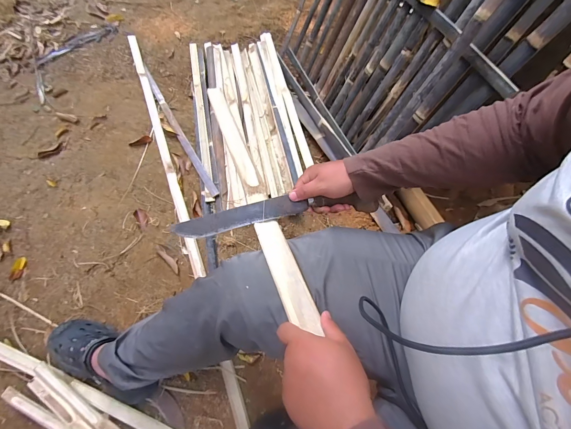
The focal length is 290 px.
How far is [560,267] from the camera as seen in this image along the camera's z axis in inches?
8.89

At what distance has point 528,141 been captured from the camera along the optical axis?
35.8 centimetres

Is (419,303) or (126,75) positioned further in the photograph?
(126,75)

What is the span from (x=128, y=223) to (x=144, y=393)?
0.486 m

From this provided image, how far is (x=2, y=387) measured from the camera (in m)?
0.736

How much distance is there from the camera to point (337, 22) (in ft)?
3.400

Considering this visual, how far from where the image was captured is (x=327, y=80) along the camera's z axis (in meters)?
1.109

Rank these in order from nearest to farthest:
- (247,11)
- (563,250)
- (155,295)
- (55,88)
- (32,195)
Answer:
(563,250) → (155,295) → (32,195) → (55,88) → (247,11)

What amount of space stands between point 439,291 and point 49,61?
1.716 metres

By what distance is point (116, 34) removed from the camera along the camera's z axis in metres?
1.365

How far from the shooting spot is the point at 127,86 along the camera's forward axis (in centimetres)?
123.0

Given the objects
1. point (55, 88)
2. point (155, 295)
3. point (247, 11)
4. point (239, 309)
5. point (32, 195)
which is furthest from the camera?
point (247, 11)

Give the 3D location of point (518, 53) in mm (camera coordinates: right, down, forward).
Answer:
(478, -329, 597)

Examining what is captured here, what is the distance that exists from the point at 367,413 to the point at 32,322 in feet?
3.099

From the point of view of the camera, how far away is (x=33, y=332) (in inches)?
31.09

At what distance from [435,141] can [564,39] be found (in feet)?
2.024

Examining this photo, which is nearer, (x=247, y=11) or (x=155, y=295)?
(x=155, y=295)

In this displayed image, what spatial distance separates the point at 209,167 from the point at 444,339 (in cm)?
90.3

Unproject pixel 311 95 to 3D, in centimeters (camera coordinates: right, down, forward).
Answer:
(10.4, -48.3, 117.9)

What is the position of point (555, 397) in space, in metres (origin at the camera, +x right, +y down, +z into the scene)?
(0.201, 0.136, 0.217)

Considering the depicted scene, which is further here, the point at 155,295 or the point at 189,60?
the point at 189,60

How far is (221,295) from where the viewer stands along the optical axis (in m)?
0.437

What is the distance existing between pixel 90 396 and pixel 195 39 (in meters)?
1.457
